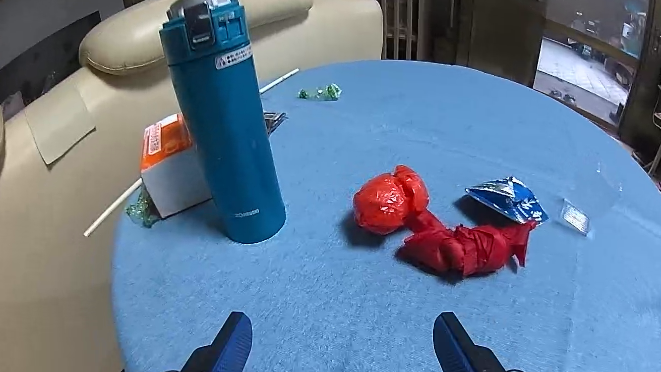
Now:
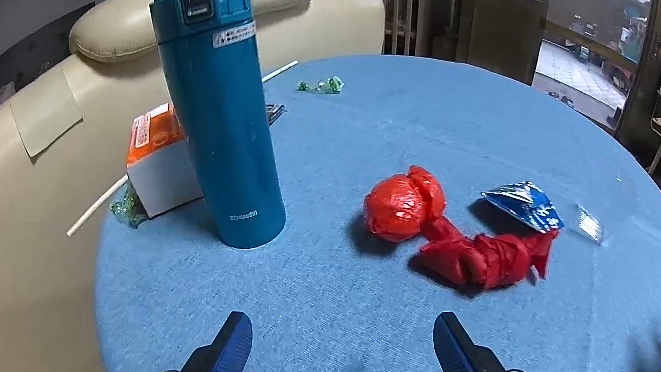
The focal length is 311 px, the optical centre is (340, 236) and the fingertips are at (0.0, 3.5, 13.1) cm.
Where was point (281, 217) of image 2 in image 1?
[281, 215]
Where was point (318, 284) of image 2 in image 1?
[314, 273]
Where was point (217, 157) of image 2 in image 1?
[222, 163]
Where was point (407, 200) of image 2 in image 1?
[391, 196]
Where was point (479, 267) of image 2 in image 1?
[458, 255]
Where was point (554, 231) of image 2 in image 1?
[534, 222]
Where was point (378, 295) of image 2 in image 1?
[366, 281]
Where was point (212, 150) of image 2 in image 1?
[218, 156]
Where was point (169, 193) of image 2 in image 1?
[180, 195]
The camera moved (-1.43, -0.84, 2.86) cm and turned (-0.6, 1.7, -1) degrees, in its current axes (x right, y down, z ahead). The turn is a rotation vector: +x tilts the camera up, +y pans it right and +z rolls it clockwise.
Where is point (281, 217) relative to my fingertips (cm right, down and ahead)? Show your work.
Same point in image 1: (281, 215)
Lens distortion: small
Without the rotation = (281, 215) rotated by (0.6, -1.7, 1) degrees = (272, 210)
Parallax in x = 272 - 281 = -9 px, too small to triangulate
Depth by eye: about 26.4 cm
Right of the camera = (x - centre x) * depth / focal length = (281 - 340) * 26.4 / 311 = -5.0 cm
Down from the camera = (y - centre y) * depth / focal length = (217 - 236) * 26.4 / 311 = -1.6 cm
Offset = (right, down, depth) - fingertips = (-5.0, -1.6, 26.4) - (0.0, 3.5, 13.1) = (-5.0, -5.1, 13.3) cm
Is that point where the fingertips would close? no
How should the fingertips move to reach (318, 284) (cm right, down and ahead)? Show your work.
Same point in image 1: (314, 273)
Lens distortion: small
Without the rotation = (314, 273) rotated by (0.6, -1.7, 1) degrees = (304, 269)
Parallax in y = 269 - 284 = -15 px
Pixels from centre = 269 - 236 = 33 px
Depth = (focal length * move down - pixels from centre * move ahead) / parallax = (311 * (-0.84) - 33 * 2.86) / (-15) = (-261.24 - 94.38) / (-15) = -355.62 / (-15) = 23.7 cm
Right of the camera = (x - centre x) * depth / focal length = (318 - 340) * 23.7 / 311 = -1.7 cm
Down from the camera = (y - centre y) * depth / focal length = (284 - 236) * 23.7 / 311 = 3.7 cm
Offset = (right, down, depth) - fingertips = (-1.7, 3.7, 23.7) - (0.0, 3.5, 13.1) = (-1.7, 0.2, 10.6) cm
Is that point where the fingertips would close? no
